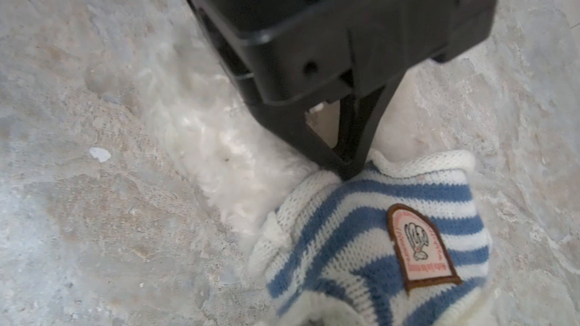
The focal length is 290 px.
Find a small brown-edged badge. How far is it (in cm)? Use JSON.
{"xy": [426, 265], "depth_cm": 11.9}
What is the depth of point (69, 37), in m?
0.15
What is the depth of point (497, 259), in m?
0.27
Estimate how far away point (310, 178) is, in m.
0.13
